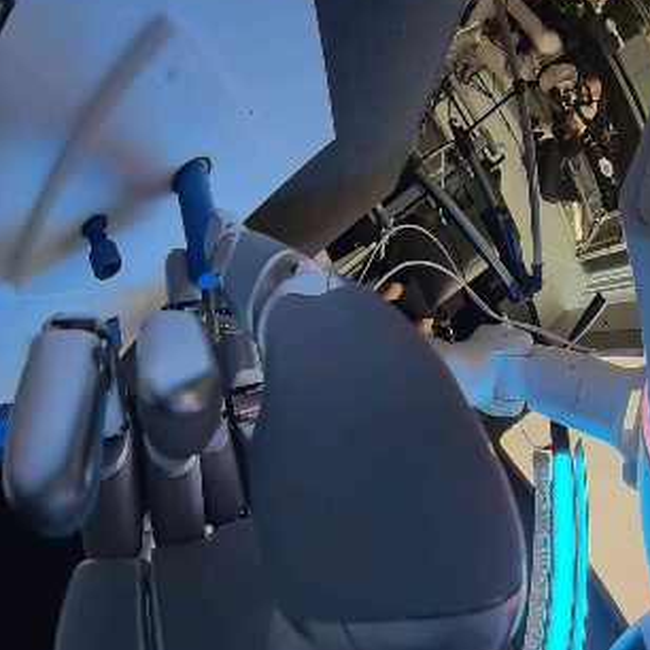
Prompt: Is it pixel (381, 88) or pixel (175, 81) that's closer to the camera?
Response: Pixel (175, 81)

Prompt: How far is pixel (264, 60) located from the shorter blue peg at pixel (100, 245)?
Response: 9.5 cm

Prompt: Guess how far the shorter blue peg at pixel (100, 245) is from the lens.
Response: 9.4 cm

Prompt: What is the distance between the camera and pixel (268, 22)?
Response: 8.8 cm

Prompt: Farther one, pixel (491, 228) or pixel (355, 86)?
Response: Pixel (491, 228)

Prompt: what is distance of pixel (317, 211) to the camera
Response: 37.0 cm

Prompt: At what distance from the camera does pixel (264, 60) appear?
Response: 10.5 cm

